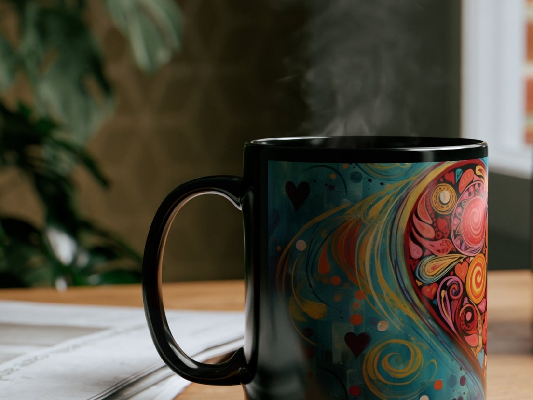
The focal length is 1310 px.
the mug handle near <155, 284> depth value:
44.4 centimeters.
the black mug rim near <370, 148> estimated length:
7.9 centimeters.
the mug handle near <155, 284> width across:
4.0 centimeters.
max dimension of the mug handle near <155, 284>:
6.6 centimeters.
the black ceramic mug near <352, 293> observed depth:
41.9 centimeters.
